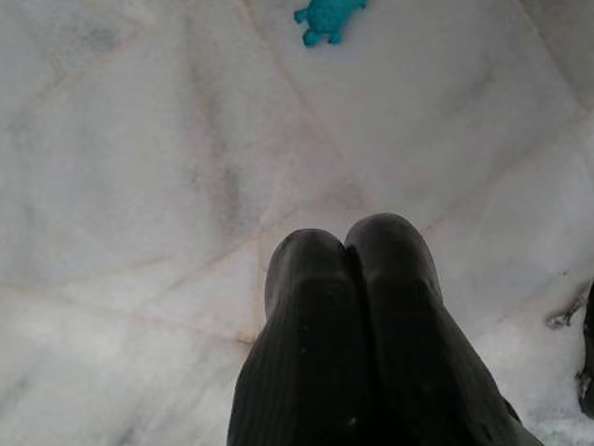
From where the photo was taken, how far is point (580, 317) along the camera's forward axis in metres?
0.614

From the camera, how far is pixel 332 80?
0.635 m

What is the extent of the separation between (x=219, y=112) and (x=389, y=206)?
0.249m

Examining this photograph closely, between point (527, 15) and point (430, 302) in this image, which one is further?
point (527, 15)

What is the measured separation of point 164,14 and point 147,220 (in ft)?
0.882

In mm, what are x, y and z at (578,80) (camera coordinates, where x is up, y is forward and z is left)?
(181, 622, -357)

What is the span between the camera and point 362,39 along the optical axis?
0.631 meters

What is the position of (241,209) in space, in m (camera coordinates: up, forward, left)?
(0.017, 0.650, 0.071)

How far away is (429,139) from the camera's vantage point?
0.626m

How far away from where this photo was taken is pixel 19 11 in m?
0.681

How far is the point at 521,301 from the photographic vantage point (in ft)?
2.034

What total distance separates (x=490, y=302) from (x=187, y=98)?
0.466 metres

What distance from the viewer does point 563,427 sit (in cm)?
61.7

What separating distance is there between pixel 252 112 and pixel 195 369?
343 mm

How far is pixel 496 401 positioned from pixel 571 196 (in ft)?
2.077

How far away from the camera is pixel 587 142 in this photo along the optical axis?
626 mm

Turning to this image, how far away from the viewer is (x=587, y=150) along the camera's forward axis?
625 millimetres

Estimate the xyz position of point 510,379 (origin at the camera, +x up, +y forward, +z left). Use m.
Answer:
(-0.198, 0.622, -0.270)

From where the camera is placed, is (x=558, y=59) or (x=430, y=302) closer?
(x=430, y=302)

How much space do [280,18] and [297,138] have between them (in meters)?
0.155

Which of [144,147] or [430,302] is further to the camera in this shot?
[144,147]
